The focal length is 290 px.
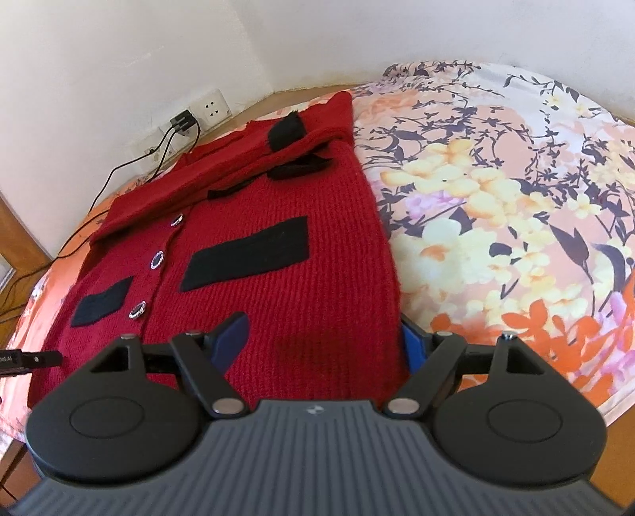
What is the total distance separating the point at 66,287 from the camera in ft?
1.271

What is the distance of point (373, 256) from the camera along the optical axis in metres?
0.188

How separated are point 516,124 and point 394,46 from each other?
1.008 feet

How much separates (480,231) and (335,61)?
1.828 feet

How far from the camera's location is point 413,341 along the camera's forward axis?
110 millimetres

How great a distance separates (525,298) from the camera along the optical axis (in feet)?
0.459

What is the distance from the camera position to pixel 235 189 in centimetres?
33.8

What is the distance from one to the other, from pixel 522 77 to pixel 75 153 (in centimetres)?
89.0

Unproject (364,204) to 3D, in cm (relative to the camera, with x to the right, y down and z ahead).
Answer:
(3.6, -3.4, 22.6)

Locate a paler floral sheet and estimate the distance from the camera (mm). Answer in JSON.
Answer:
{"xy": [516, 199], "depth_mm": 193}

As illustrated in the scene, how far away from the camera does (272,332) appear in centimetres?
17.8

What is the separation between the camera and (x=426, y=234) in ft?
0.646

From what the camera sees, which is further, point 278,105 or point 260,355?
point 278,105

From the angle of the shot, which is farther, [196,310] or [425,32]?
[425,32]

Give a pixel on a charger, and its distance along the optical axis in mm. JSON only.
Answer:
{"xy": [183, 119], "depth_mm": 588}

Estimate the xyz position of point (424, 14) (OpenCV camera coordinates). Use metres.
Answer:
(0.175, -0.384, 0.348)

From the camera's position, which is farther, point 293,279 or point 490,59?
point 490,59

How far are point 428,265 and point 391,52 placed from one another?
1.551 feet

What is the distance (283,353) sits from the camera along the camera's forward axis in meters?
0.164
